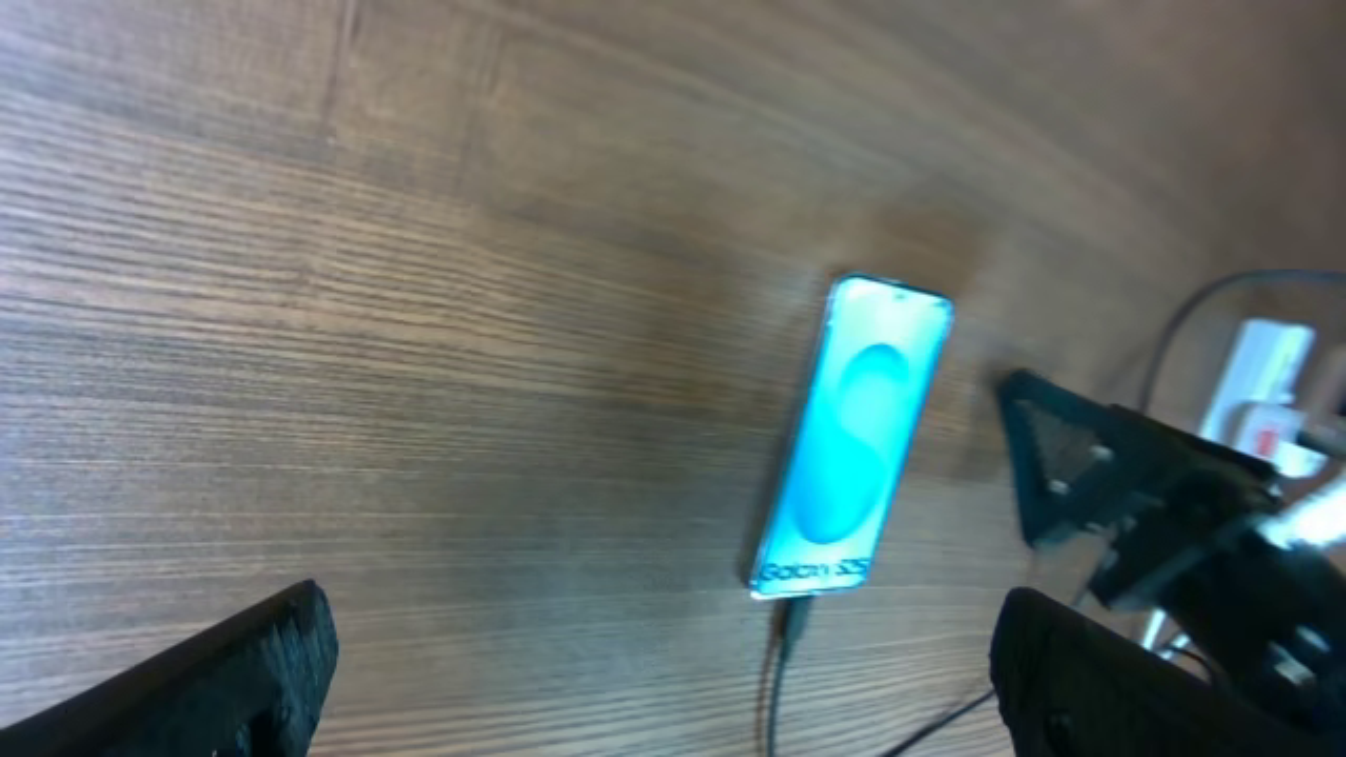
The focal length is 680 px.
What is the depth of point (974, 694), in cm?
44.0
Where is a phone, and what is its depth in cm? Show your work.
Pixel: (890, 318)
Opposite edges: (810, 593), (897, 283)
Apparent size = √((897 - 810)² + (593 - 283)²) = 322 px
True size ≈ 14.4 cm
Distance = focal length · true size / apparent size = 680 · 14.4 / 322 = 30.4 cm
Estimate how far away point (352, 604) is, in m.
0.215
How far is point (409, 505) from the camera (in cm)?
21.5
